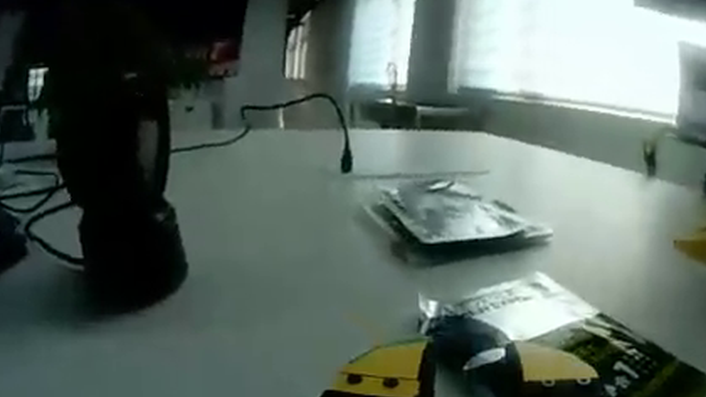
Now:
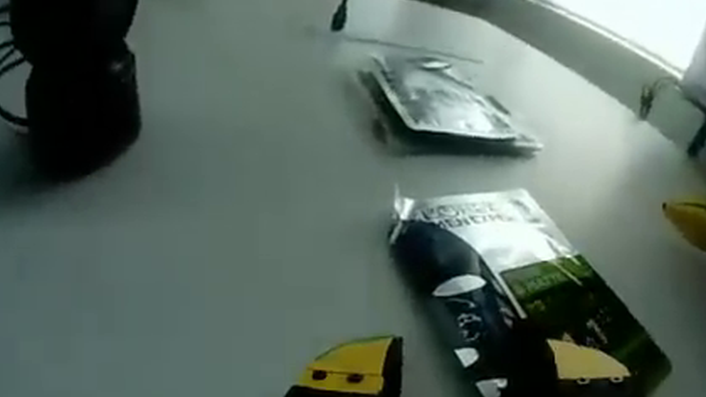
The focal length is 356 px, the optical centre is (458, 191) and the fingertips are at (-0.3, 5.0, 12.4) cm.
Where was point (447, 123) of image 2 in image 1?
[459, 232]
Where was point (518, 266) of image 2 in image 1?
[541, 333]
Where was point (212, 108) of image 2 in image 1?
[247, 250]
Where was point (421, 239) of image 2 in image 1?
[447, 330]
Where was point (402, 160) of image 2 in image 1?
[423, 272]
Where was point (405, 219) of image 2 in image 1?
[432, 317]
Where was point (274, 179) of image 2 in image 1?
[311, 301]
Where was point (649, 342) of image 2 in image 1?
[684, 366]
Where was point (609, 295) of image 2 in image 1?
[635, 338]
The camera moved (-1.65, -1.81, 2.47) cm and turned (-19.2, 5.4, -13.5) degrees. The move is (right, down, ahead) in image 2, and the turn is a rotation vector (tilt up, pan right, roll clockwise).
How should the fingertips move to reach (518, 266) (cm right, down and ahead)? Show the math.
In image 1: (541, 333)
Lens distortion: too large to triangulate
Estimated depth ≈ 18.9 cm
Right of the camera ≈ 3.3 cm
Down from the camera ≈ 4.1 cm
Offset = (right, down, depth) - fingertips = (3.3, 4.1, 18.9) - (-0.3, 5.0, 12.4) = (3.6, -0.9, 6.5) cm
Between the fingers? no
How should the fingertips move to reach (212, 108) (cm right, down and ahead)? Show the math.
In image 1: (247, 250)
Lens distortion: too large to triangulate
Estimated depth ≈ 21.9 cm
Right of the camera ≈ -18.8 cm
Down from the camera ≈ -6.4 cm
Offset = (right, down, depth) - fingertips = (-18.8, -6.4, 21.9) - (-0.3, 5.0, 12.4) = (-18.5, -11.4, 9.5) cm
Between the fingers? no
